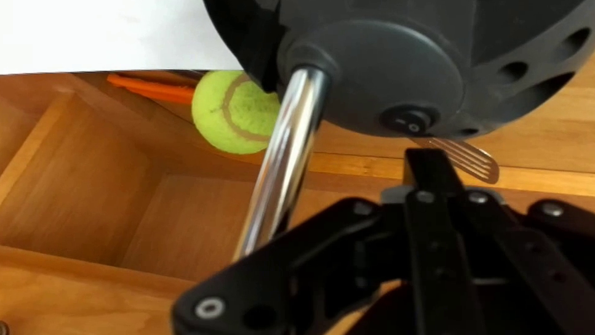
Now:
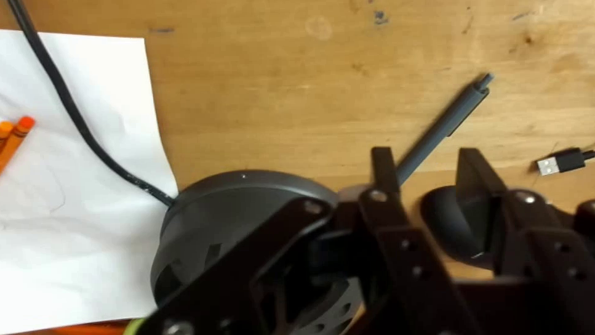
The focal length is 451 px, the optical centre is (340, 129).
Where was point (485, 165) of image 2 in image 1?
on the gripper
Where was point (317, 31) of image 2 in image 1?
out of view
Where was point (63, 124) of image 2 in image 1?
out of view
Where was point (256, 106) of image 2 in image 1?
out of view
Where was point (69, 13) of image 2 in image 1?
out of view
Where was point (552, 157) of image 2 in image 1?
out of view
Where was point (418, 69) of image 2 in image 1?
out of view
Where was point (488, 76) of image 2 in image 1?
out of view
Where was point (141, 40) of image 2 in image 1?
out of view
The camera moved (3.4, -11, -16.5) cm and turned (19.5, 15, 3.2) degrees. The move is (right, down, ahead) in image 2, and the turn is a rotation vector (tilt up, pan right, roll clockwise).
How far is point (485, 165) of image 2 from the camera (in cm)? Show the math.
In image 1: it moves with the camera, so can't triangulate
Estimated depth ≈ 15.0 cm
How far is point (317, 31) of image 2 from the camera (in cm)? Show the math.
In image 1: out of view, so can't triangulate
Estimated depth ≈ 26.9 cm
